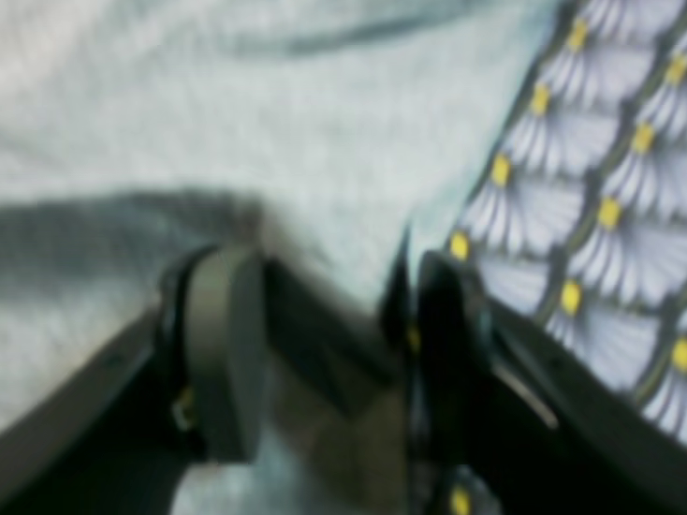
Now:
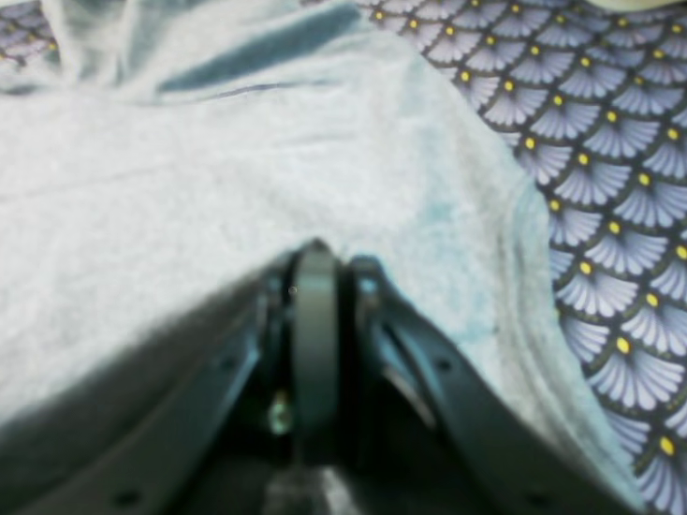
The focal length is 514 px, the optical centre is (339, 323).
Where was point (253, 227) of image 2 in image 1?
out of view
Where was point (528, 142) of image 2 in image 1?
out of view
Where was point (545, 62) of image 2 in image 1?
out of view
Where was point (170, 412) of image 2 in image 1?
on the gripper
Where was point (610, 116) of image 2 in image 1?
out of view
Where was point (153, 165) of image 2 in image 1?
out of view
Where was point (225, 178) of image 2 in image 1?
out of view
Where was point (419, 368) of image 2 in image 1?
on the gripper
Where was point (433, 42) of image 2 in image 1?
out of view
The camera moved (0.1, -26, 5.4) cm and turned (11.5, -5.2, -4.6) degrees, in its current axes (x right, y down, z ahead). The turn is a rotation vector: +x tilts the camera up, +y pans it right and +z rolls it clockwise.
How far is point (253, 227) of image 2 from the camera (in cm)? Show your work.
Match in image 1: out of view, so can't triangulate
Depth by eye ≈ 25.6 cm
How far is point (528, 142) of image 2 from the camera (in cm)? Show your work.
Match in image 1: out of view, so can't triangulate
Depth by eye ≈ 26.2 cm
